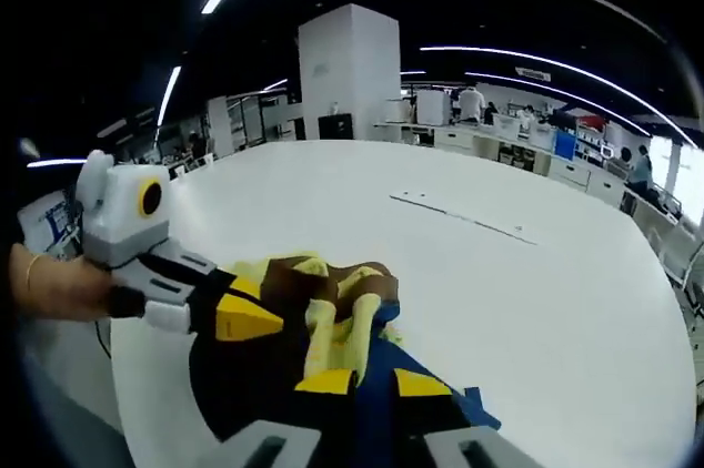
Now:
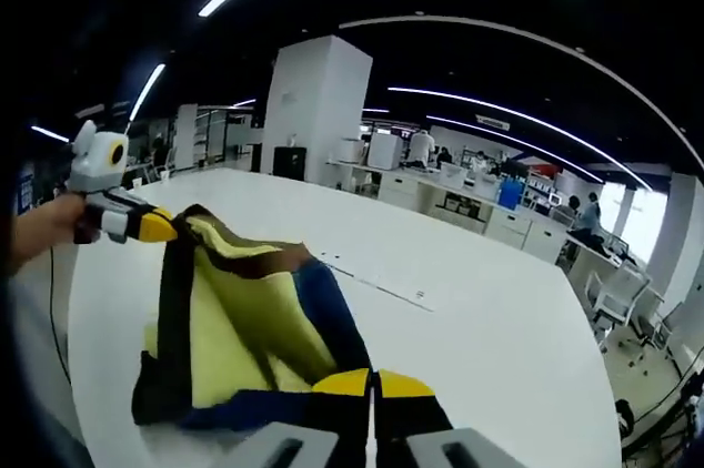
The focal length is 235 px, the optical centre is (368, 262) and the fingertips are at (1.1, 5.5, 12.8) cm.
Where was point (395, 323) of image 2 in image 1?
[503, 255]
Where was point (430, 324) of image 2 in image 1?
[532, 255]
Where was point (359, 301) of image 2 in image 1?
[457, 236]
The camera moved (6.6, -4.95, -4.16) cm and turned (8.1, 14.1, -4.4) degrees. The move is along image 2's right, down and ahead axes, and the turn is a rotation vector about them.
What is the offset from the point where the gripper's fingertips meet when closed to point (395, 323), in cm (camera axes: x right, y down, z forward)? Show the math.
In image 1: (503, 255)
Lens distortion: too large to triangulate
Estimated depth ≈ 35.7 cm
Right of the camera ≈ 4.3 cm
Down from the camera ≈ 9.6 cm
From the fingertips = (right, down, depth) - fingertips = (4.3, 9.6, 35.7) - (1.1, 5.5, 12.8) = (3.2, 4.1, 22.9) cm
Would closing now pinch that exact spot? no
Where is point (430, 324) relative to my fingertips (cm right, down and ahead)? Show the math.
In image 1: (532, 255)
Lens distortion: too large to triangulate
Estimated depth ≈ 36.6 cm
Right of the camera ≈ 10.2 cm
Down from the camera ≈ 10.2 cm
From the fingertips = (right, down, depth) - fingertips = (10.2, 10.2, 36.6) - (1.1, 5.5, 12.8) = (9.1, 4.7, 23.8) cm
Would closing now pinch that exact spot? no
